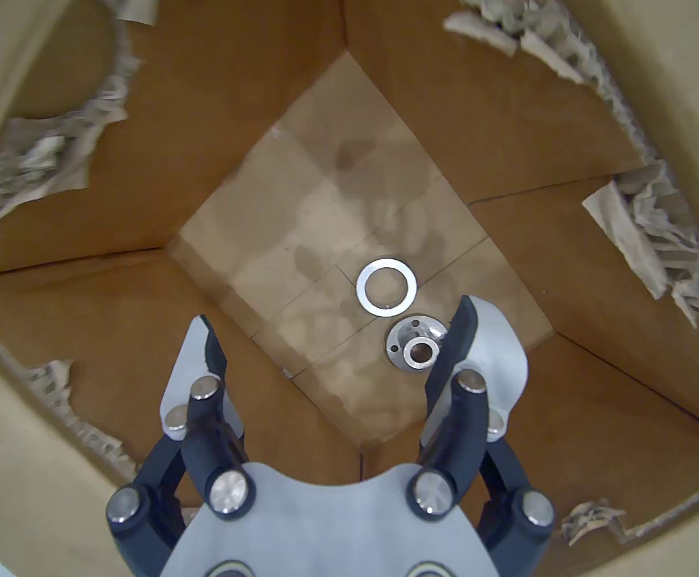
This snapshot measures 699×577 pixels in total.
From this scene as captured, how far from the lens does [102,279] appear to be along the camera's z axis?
6.98 inches

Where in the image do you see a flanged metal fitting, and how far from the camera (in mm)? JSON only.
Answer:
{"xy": [408, 334], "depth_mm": 251}

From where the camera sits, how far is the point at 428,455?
65 millimetres

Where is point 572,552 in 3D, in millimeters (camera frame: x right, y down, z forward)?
(112, 132, 126)

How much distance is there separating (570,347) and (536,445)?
0.09 metres

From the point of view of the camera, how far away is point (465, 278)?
0.24 m

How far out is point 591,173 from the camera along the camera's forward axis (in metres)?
0.11

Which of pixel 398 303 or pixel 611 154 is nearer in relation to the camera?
pixel 611 154

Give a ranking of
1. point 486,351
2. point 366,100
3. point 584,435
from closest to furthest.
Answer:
1. point 486,351
2. point 584,435
3. point 366,100

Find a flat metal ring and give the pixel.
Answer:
(362,289)

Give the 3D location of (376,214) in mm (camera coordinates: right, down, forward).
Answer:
(21, -60, 234)

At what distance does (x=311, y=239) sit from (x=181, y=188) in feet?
0.35

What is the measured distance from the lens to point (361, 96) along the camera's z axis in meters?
0.21

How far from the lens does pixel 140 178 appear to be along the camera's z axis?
6.22 inches

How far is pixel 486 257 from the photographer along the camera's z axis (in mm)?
238

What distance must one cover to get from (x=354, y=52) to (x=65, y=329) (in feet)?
0.86

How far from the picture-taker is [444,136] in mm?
184

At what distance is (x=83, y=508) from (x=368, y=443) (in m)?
0.23

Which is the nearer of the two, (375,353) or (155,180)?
(155,180)
